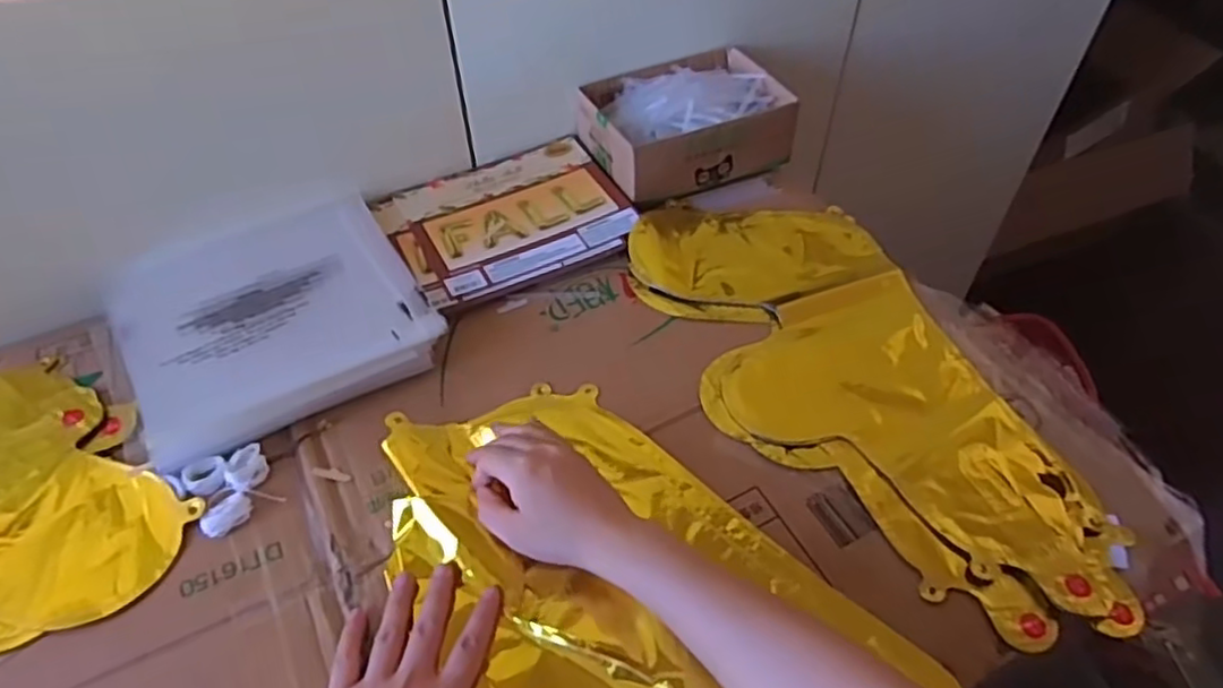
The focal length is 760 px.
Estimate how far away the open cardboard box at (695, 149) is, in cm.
74.6
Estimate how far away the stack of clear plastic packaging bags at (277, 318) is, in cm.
60.7
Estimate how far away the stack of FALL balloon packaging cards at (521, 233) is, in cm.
70.0
